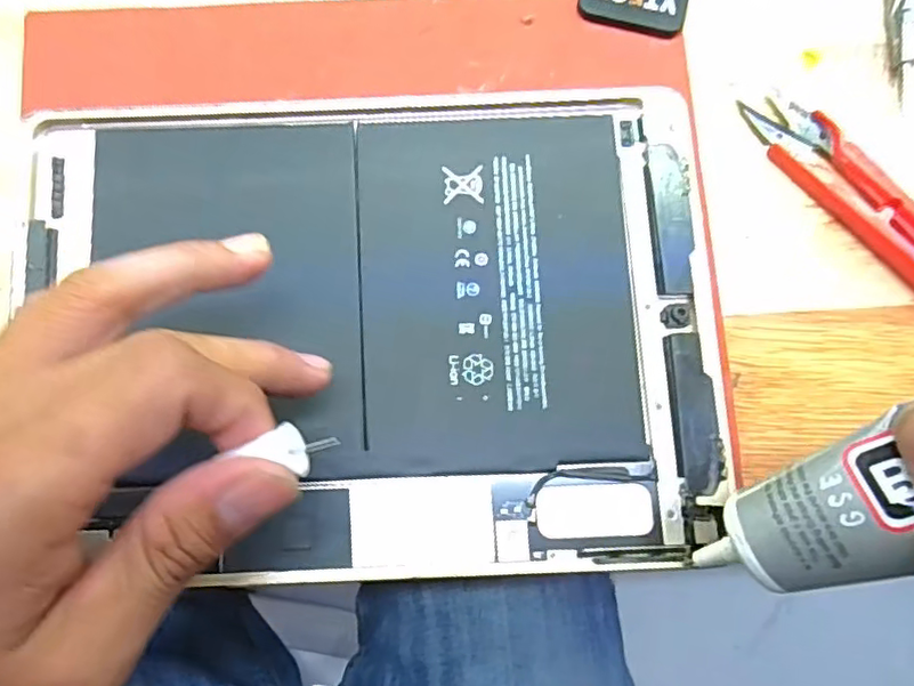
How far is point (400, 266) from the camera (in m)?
0.22
